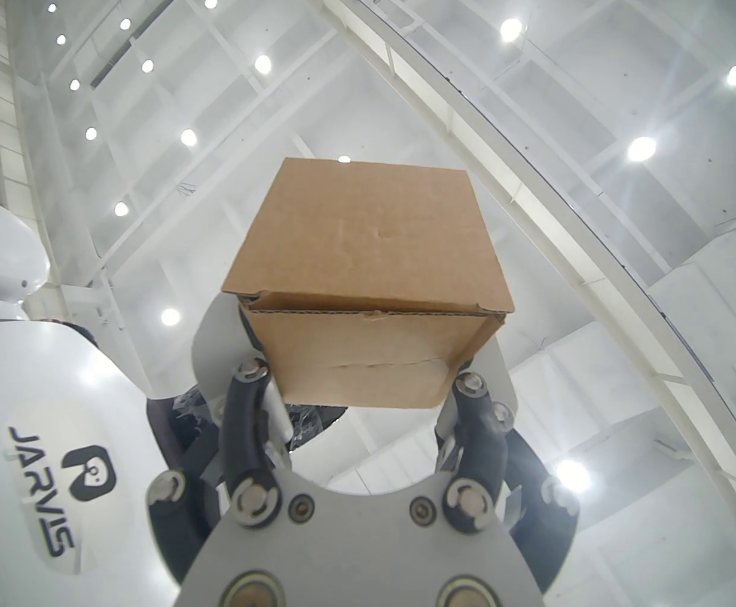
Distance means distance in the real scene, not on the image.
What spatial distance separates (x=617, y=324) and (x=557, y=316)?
80.5 centimetres

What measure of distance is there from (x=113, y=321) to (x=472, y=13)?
28.142 feet

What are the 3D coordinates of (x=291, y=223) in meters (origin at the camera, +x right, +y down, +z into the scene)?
(-0.026, -0.027, 0.097)

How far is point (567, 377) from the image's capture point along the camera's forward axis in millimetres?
4244

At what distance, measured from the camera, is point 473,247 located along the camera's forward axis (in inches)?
3.77

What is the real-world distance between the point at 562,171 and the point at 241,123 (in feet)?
18.71

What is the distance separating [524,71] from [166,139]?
21.461ft

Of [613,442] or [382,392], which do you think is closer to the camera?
[382,392]

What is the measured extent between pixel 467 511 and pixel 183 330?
20.714ft

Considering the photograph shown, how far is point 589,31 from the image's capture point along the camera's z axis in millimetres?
4269

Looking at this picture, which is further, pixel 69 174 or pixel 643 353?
pixel 69 174

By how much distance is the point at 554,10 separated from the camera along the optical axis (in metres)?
4.35

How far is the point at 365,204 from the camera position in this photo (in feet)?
0.35

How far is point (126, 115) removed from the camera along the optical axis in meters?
5.31

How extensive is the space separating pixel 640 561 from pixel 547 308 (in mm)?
3972

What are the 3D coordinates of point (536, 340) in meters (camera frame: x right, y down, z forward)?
(2.814, 0.623, 4.755)

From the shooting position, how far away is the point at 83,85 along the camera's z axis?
5.37m

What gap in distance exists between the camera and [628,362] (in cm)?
409.0

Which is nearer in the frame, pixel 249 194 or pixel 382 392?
pixel 382 392

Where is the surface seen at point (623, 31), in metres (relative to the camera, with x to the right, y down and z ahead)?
(4.090, -4.346, 4.091)

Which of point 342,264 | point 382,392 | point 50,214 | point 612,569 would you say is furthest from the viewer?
point 50,214

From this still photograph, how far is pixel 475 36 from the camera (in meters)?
4.66

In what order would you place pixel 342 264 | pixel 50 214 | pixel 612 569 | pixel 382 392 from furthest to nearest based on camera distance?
1. pixel 50 214
2. pixel 612 569
3. pixel 382 392
4. pixel 342 264
